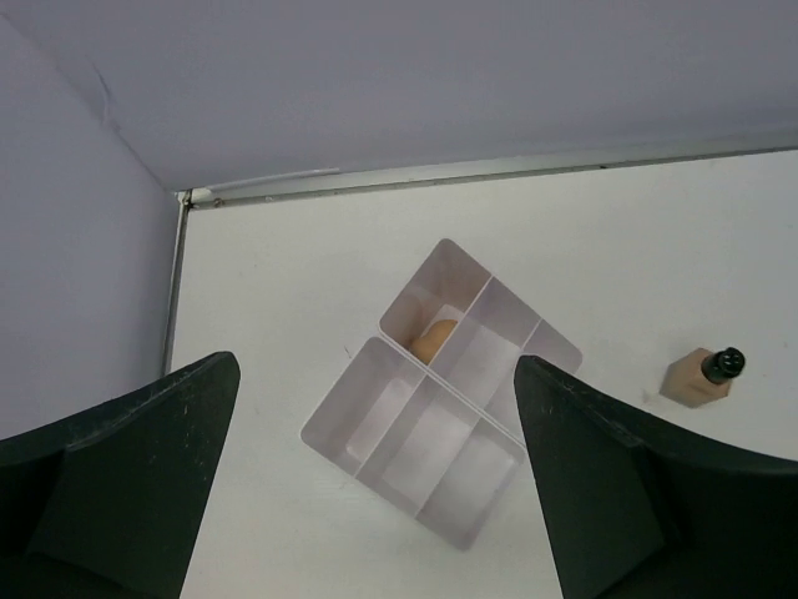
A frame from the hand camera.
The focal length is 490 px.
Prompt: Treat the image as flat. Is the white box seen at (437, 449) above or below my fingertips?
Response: below

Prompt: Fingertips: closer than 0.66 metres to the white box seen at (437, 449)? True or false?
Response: true

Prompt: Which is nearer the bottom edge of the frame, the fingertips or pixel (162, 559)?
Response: pixel (162, 559)

